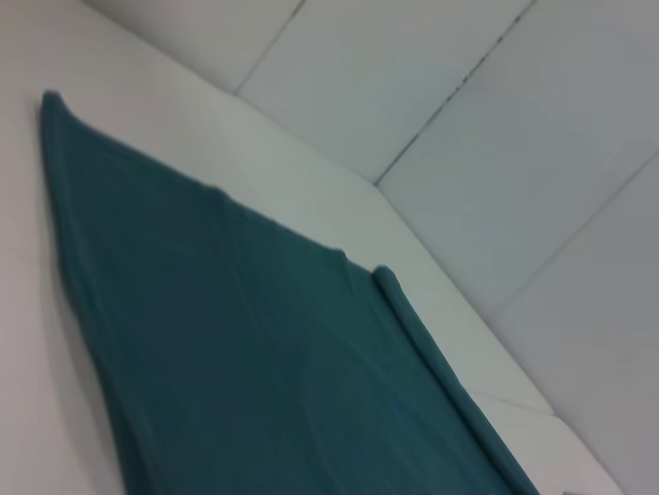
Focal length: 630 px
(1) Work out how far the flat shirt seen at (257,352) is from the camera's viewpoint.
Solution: 0.465 m
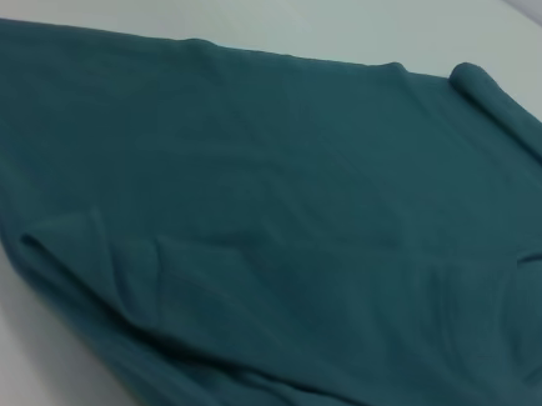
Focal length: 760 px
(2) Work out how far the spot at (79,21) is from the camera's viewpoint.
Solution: 0.497 m
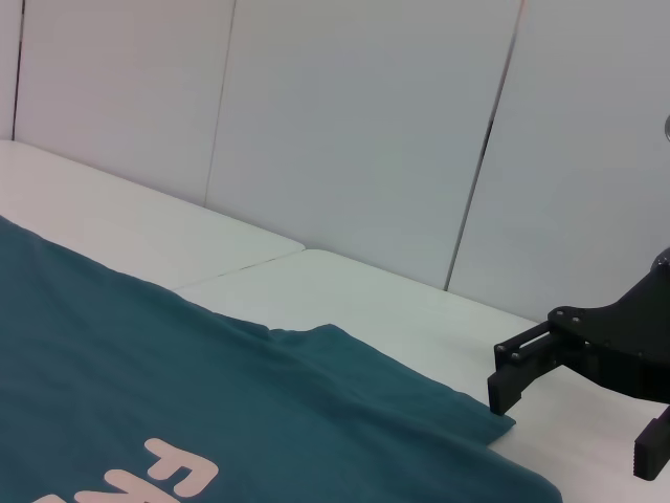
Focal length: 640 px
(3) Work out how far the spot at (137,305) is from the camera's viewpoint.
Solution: 0.555 m
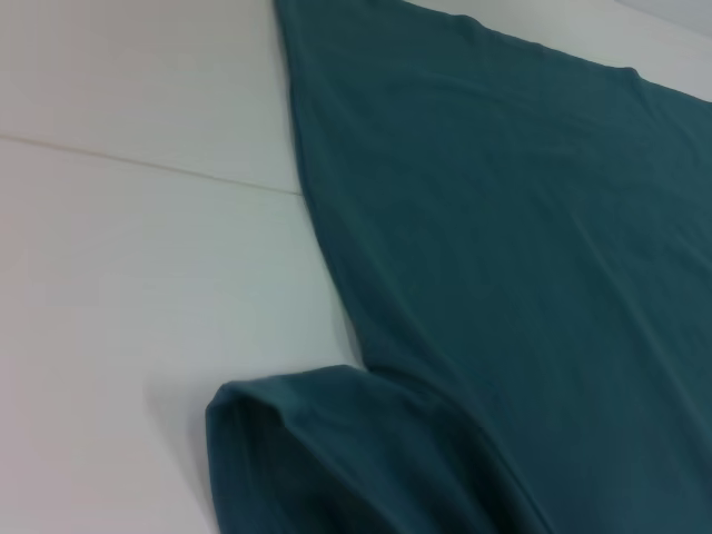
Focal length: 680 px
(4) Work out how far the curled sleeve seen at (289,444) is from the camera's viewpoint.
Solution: 0.225 m
